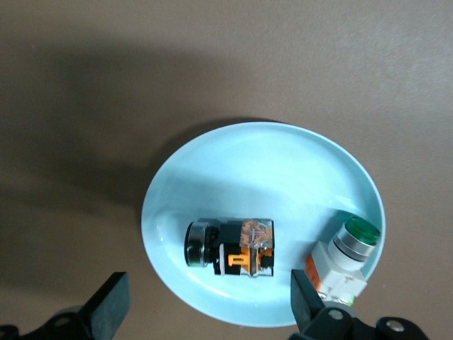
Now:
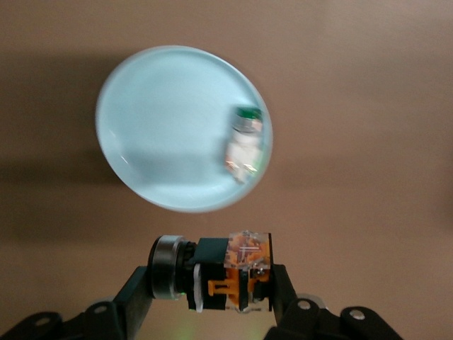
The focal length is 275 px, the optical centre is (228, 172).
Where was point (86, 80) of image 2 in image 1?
[148, 133]
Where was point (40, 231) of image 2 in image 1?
[19, 295]
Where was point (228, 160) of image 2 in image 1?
[318, 286]
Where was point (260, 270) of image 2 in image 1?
moved
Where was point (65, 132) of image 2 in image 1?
[95, 188]
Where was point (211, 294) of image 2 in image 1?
moved
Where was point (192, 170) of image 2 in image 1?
hidden
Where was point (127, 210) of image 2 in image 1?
[146, 295]
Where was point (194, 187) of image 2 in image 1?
[245, 291]
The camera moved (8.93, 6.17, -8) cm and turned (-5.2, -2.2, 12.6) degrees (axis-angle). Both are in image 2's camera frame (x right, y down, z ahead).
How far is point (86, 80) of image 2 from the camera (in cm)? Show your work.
Same point in image 1: (148, 133)
Lens distortion: small
Corrected for the turn = (148, 133) rotated by (5.2, 2.2, -12.6) degrees = (149, 125)
Shift in x = 149 - 86 = 63 px
Pixels from centre = 149 - 228 = -79 px
Depth = (focal length * move right - pixels from centre * move ahead) / shift = (275 * 8.93 - (-79) * (-8)) / 63 = (2455.75 - 632) / 63 = 1823.75 / 63 = 28.9 cm
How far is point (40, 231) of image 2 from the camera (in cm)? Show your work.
Same point in image 1: (19, 295)
Lens distortion: small
Corrected for the turn = (19, 295) rotated by (5.2, 2.2, -12.6) degrees = (70, 302)
Shift in y = 302 - 231 = 71 px
Pixels from centre = 302 - 172 = 130 px
Depth = (focal length * move down - pixels from centre * move ahead) / shift = (275 * 6.17 - 130 * (-8)) / 71 = (1696.75 - (-1040)) / 71 = 2736.75 / 71 = 38.5 cm
